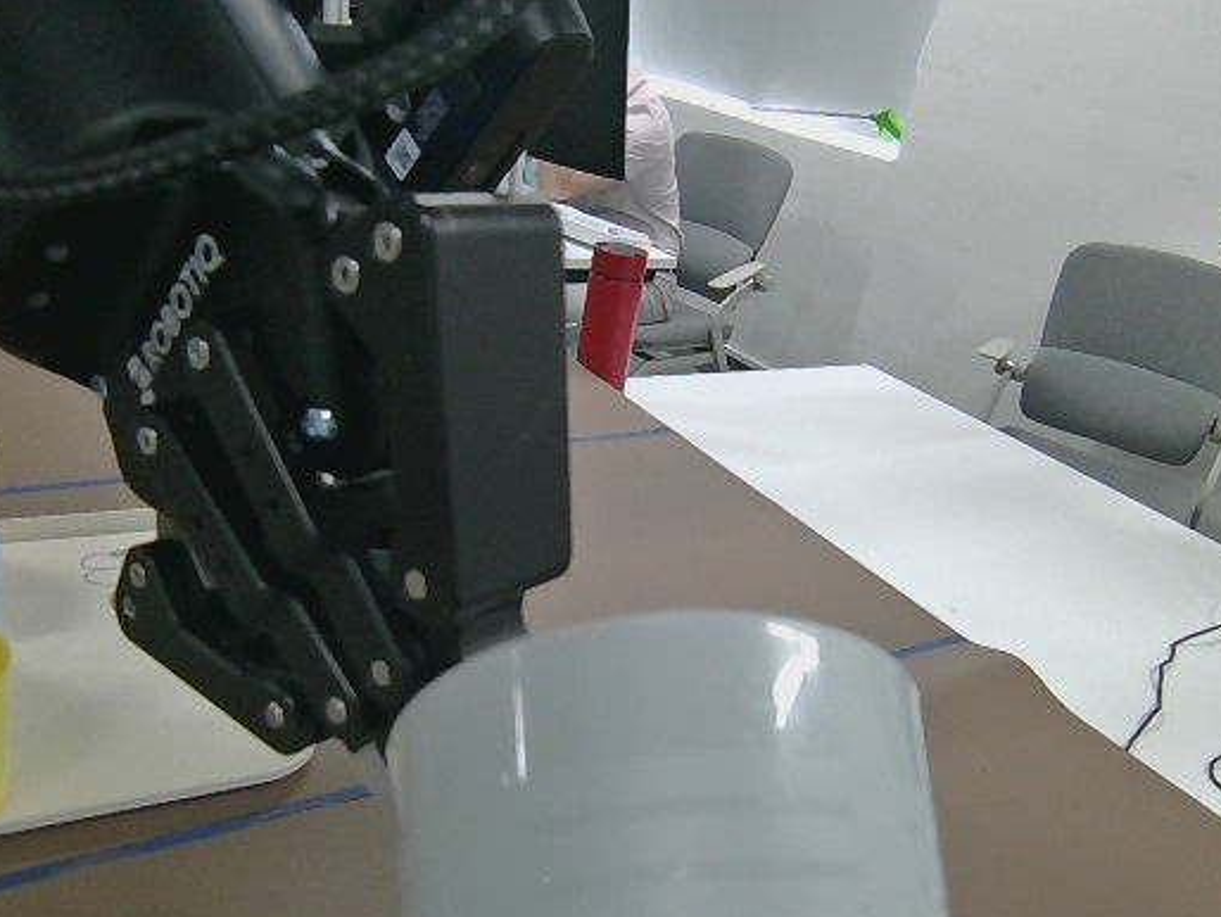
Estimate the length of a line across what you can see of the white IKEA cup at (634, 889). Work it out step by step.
Real size ≈ 6.1 cm
Endpoints: (405, 910), (937, 862)
Apparent size = √((937 − 405)² + (910 − 862)²) = 534 px
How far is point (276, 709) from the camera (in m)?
0.21
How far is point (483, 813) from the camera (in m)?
0.12
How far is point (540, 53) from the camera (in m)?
0.21
